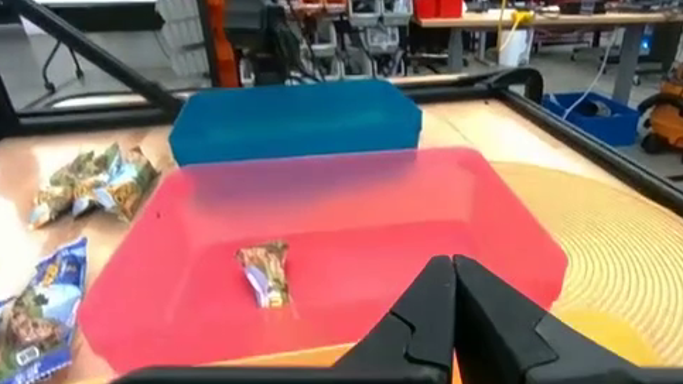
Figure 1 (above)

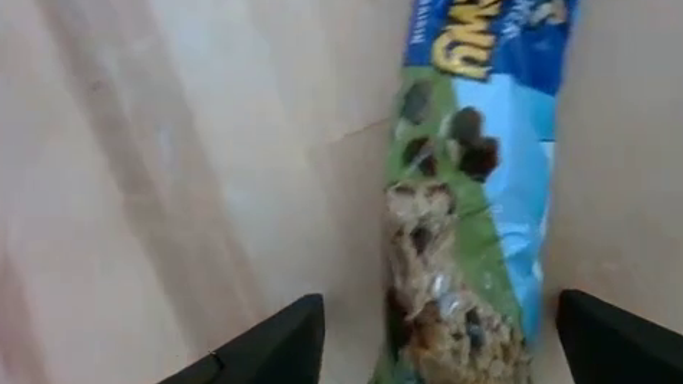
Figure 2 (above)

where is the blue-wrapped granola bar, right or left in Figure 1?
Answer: Left.
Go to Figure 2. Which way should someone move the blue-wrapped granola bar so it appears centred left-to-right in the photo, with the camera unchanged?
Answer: Left.
